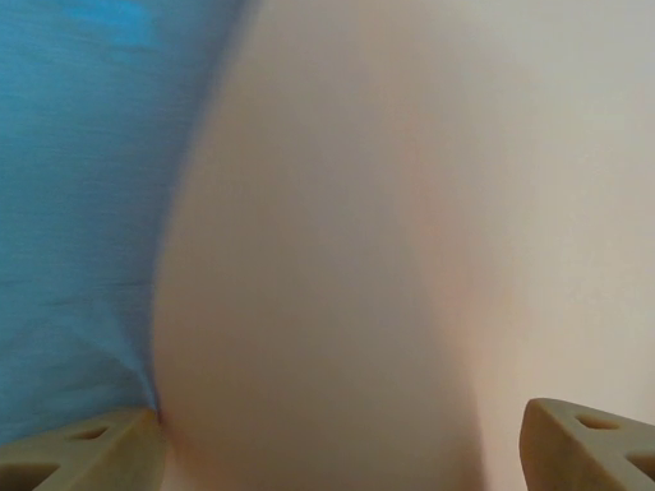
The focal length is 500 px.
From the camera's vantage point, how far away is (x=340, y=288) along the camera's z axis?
11.1 centimetres

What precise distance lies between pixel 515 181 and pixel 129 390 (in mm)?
103

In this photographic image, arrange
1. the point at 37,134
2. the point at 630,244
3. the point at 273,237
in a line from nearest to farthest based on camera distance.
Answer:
the point at 37,134, the point at 273,237, the point at 630,244

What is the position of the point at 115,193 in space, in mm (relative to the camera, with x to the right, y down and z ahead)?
(-37, -9, 88)

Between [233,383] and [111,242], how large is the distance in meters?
0.037

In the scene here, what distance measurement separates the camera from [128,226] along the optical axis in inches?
3.54

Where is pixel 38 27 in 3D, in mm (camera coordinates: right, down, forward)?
(-47, -35, 80)

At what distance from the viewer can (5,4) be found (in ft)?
0.255

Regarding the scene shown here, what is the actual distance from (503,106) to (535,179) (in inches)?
0.87

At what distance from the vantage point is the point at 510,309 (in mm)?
134

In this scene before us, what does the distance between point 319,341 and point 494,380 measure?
0.056 m

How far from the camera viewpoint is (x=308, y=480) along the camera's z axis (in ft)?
0.372

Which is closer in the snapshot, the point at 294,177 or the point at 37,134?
the point at 37,134

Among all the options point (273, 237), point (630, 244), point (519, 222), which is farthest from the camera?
point (630, 244)

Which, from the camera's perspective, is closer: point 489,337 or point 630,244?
point 489,337

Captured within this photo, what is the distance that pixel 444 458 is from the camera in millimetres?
131

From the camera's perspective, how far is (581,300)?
14.7 cm

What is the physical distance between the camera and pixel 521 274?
134 millimetres

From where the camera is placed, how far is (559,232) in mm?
139

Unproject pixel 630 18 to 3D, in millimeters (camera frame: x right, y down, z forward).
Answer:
(87, -65, 140)

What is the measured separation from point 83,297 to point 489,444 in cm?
11.2

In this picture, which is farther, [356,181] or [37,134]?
[356,181]

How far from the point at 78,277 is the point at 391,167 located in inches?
2.64
